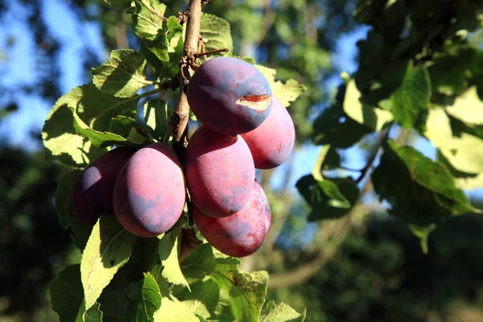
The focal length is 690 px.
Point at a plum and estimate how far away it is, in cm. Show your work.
Position in the image: (150, 191)
Edges: (140, 236), (160, 142)
Size in pixels = √((160 − 140)² + (236 − 142)²) = 96 px
True size ≈ 4.5 cm
Distance from the camera = focal length × true size / size in pixels = 690 × 4.5 / 96 = 32.3 cm
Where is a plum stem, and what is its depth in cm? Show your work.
Position in the image: (211, 52)
Edges: (194, 55), (228, 49)
Size in pixels = √((228 − 194)² + (55 − 49)²) = 35 px
True size ≈ 1.8 cm
Distance from the camera = focal length × true size / size in pixels = 690 × 1.8 / 35 = 35.5 cm
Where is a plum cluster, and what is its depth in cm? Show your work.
Position in the image: (204, 167)
Edges: (91, 224), (286, 109)
Size in pixels = √((286 − 91)² + (224 − 109)²) = 226 px
True size ≈ 10.9 cm
Distance from the camera = focal length × true size / size in pixels = 690 × 10.9 / 226 = 33.3 cm
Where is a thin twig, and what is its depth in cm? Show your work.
Position in the image: (373, 155)
Edges: (358, 183), (389, 126)
Size in pixels = √((389 − 358)² + (183 − 126)²) = 65 px
True size ≈ 4.8 cm
Distance from the camera = focal length × true size / size in pixels = 690 × 4.8 / 65 = 51.0 cm
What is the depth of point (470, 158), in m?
0.512
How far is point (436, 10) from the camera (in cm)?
51.2
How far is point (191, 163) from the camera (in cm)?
33.2
